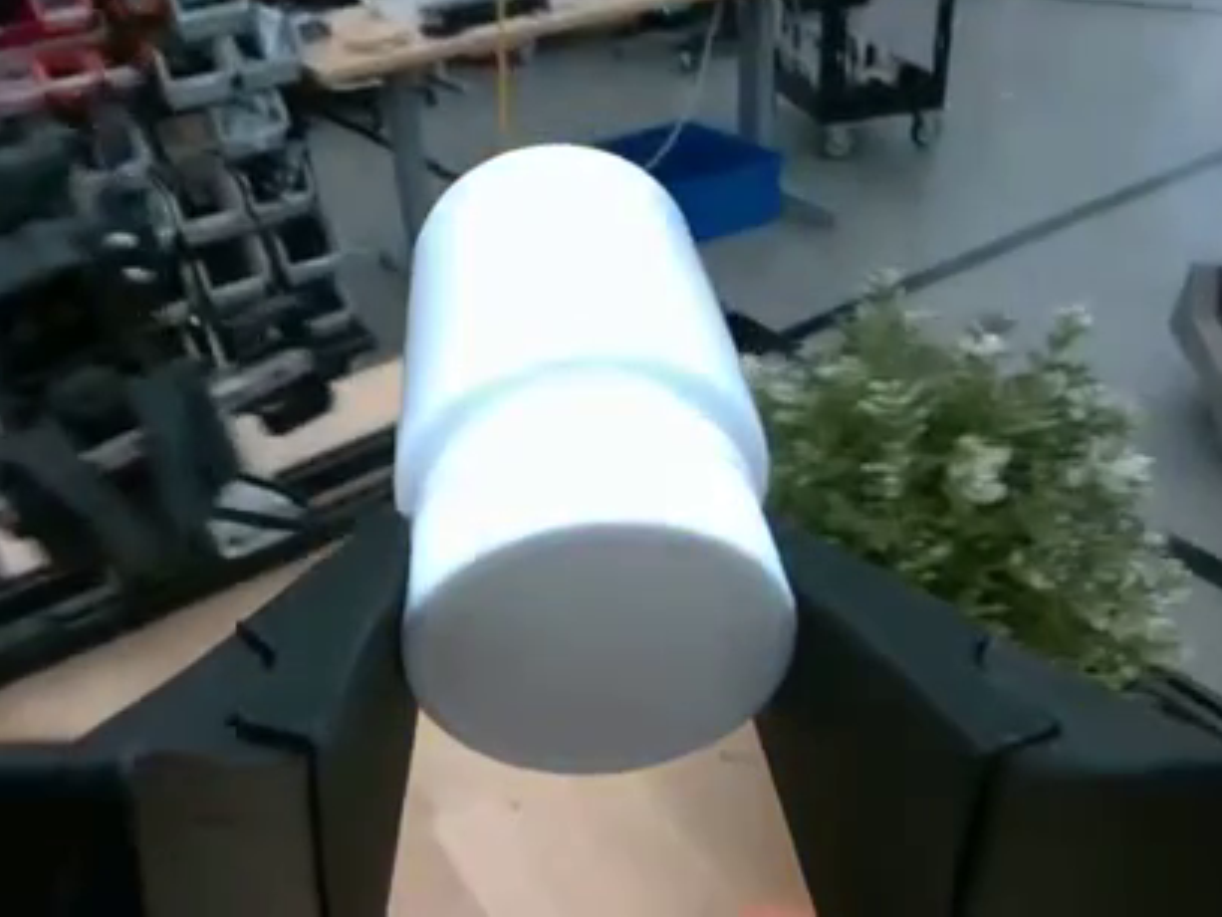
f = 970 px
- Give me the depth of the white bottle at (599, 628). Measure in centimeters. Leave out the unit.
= 7.8
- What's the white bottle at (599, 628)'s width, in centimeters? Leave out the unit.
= 3.7
